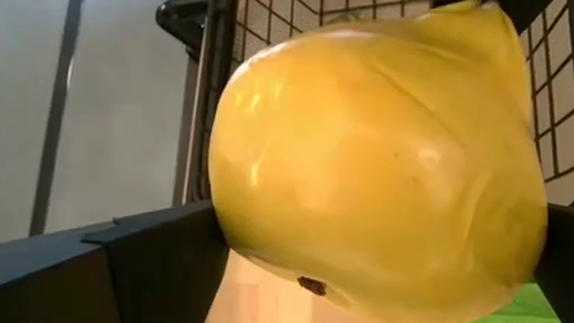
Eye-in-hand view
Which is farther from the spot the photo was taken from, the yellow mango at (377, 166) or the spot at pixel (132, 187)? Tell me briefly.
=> The spot at pixel (132, 187), by depth.
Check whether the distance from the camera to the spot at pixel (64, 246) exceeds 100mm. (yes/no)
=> no
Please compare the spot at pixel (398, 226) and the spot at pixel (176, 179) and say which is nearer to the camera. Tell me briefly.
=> That would be the spot at pixel (398, 226).
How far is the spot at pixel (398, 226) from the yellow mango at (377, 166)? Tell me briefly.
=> Best guess: 12mm.
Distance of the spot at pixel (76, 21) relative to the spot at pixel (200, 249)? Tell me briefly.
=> Somewhere around 461mm.
